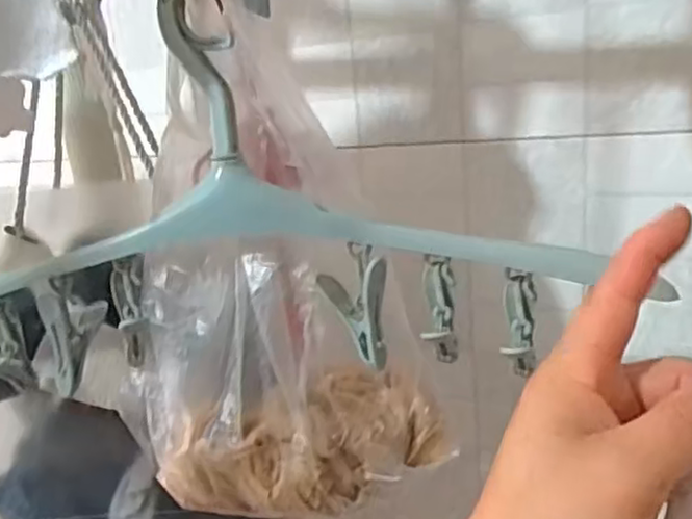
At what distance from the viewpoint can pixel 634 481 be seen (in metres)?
0.225

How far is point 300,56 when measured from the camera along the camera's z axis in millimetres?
515

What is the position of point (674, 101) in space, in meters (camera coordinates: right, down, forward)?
(0.182, -0.087, 0.420)

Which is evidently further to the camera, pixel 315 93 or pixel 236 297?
pixel 315 93

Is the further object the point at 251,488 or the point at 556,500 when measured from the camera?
the point at 251,488

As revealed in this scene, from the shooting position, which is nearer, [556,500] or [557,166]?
[556,500]

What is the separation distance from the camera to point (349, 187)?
20.75 inches

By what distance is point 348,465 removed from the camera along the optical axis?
1.231 ft

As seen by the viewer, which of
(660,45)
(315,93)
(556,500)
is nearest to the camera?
(556,500)

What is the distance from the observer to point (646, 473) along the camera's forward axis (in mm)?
226

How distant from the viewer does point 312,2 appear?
0.509 meters

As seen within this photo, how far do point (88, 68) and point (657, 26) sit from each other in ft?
1.048

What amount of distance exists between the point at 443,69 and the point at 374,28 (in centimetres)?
5.6

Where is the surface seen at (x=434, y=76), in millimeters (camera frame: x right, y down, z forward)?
(57, -118, 484)

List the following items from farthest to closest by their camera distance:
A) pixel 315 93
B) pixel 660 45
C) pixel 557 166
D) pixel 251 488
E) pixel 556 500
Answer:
1. pixel 315 93
2. pixel 557 166
3. pixel 660 45
4. pixel 251 488
5. pixel 556 500

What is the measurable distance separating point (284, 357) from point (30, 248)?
16.9 cm

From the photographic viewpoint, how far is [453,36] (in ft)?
1.543

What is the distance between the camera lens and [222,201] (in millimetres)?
367

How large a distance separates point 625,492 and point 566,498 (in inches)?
0.70

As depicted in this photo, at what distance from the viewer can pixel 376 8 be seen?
0.492m

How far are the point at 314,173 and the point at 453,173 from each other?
0.145 m

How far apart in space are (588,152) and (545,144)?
0.086 ft

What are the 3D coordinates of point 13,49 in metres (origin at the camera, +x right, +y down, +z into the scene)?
(-0.146, -0.092, 0.322)
